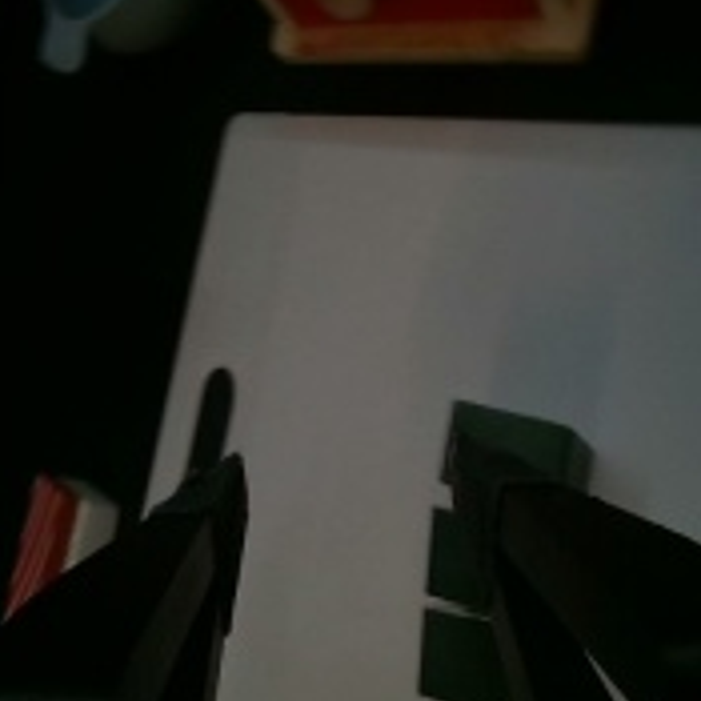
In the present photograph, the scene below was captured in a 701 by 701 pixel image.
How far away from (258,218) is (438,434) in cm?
11.2

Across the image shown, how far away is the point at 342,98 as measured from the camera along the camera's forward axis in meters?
0.265

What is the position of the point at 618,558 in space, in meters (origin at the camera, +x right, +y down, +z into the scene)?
(0.038, 0.022, 0.089)

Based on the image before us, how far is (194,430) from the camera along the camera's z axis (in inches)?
10.69

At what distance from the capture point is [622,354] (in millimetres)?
194

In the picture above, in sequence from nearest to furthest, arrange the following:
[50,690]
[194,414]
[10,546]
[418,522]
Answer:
1. [50,690]
2. [418,522]
3. [194,414]
4. [10,546]

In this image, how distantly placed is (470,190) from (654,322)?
71 mm

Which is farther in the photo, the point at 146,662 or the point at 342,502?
the point at 342,502

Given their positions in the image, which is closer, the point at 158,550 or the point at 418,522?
the point at 158,550

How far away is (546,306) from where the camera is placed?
0.682ft

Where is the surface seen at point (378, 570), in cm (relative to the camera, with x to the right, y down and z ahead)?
(1.0, 5.8, 21.8)

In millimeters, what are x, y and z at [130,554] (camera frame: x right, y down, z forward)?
(-35, 24, 96)

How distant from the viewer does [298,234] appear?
262 millimetres

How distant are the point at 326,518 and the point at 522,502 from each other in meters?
0.131

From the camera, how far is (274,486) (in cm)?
24.6

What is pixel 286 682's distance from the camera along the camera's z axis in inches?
8.97

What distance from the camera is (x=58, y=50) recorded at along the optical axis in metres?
0.321

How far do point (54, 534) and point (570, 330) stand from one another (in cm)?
22.4

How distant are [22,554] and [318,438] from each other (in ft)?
0.489

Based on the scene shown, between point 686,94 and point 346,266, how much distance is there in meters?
0.120

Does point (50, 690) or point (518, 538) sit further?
point (518, 538)

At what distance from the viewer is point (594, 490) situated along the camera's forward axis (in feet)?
0.624

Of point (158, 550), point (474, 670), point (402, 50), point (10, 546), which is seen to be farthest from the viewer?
point (10, 546)
